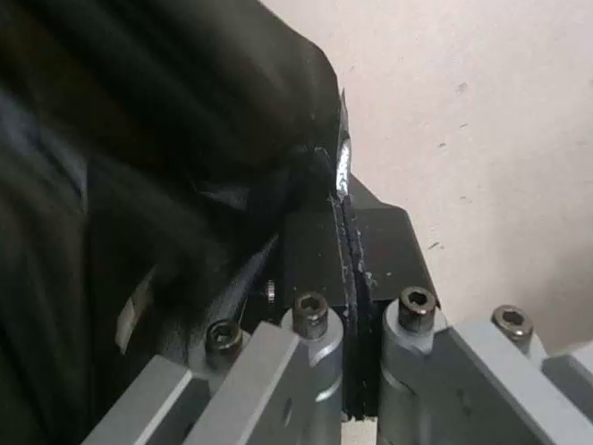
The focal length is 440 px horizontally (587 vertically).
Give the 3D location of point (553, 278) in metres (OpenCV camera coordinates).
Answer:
(0.139, 0.023, 0.237)

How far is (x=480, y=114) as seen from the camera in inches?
11.10

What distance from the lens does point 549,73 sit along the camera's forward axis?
25.3 cm

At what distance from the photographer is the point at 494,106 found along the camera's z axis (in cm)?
27.6

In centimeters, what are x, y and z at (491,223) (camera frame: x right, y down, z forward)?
(11.9, 0.1, 26.7)

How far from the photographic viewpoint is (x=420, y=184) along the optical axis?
30.9cm

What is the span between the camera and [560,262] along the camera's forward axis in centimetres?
23.5

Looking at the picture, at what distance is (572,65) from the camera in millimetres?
244

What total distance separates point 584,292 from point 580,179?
4.6 centimetres

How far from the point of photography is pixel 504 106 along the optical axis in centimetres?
27.0

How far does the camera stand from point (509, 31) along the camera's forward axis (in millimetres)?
275

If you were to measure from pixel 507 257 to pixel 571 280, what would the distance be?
0.113 feet

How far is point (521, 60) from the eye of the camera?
0.873ft

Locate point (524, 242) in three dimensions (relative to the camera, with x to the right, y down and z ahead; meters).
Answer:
(0.131, 0.009, 0.251)
